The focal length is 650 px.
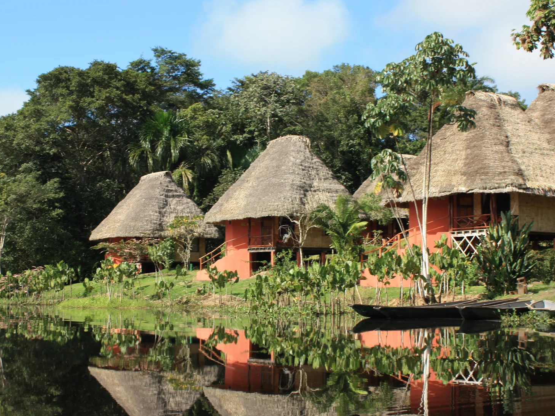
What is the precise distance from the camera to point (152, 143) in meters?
30.9

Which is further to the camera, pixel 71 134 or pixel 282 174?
pixel 71 134

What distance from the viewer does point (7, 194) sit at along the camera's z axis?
83.9 feet

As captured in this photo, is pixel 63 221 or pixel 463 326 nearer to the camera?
pixel 463 326

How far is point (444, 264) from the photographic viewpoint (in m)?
15.7

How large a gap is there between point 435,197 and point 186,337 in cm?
983

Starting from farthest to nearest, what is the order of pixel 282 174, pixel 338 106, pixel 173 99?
pixel 173 99, pixel 338 106, pixel 282 174

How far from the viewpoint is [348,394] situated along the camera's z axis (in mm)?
6860

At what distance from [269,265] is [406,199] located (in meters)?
5.10

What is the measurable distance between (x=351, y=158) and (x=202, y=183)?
7847mm

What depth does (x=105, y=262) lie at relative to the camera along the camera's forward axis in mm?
23547

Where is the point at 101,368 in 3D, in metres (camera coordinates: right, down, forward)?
(-2.40, 2.18, 8.66)

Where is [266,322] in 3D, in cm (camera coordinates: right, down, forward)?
(-27, 266, 1498)

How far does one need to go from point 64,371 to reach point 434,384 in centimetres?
475

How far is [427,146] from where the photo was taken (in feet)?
61.8

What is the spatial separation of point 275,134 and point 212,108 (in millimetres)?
7058

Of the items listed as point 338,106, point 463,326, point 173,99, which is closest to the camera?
point 463,326

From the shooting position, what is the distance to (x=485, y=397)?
6.57m

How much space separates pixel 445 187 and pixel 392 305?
5175mm

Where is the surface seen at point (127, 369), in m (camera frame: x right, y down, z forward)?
(-2.01, 2.16, 8.54)

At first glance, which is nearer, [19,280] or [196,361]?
[196,361]

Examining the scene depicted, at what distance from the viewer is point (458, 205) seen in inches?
785

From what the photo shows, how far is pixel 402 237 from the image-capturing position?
2098 cm
